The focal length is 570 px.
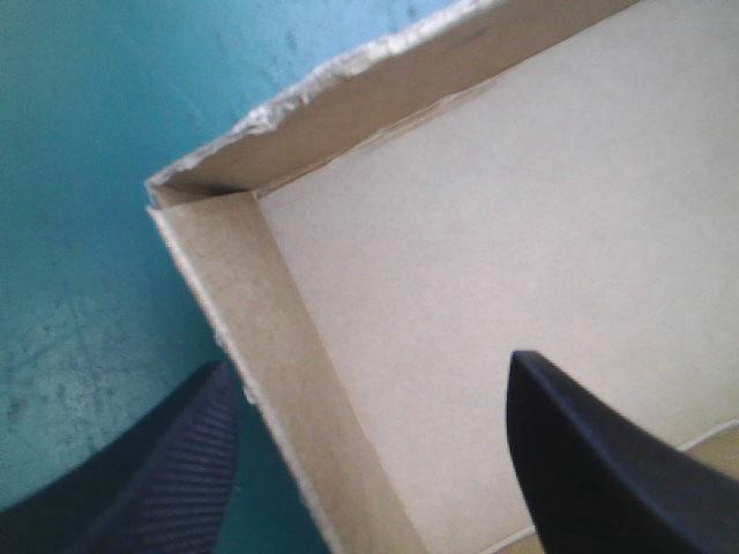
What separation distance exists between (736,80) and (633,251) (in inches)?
3.37

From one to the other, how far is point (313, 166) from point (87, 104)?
99mm

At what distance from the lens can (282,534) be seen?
0.846 ft

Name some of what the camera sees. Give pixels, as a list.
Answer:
- cover (303, 335)

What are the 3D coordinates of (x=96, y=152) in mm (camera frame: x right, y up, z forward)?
(-113, 41, 243)

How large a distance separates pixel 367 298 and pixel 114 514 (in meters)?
0.178

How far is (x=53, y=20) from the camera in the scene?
0.238 metres

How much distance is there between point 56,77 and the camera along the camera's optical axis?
240 mm

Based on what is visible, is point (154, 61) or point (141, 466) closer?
point (141, 466)

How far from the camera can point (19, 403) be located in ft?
0.829

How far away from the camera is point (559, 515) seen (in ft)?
0.310

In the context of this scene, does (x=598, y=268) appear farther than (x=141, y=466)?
Yes

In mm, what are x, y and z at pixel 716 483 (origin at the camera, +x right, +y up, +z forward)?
(43, -29, 71)

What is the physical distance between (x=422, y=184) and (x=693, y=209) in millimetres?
123

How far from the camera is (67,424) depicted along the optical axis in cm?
25.4

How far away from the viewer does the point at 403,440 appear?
0.253 meters

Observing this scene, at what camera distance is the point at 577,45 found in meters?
0.242

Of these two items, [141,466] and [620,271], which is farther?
[620,271]
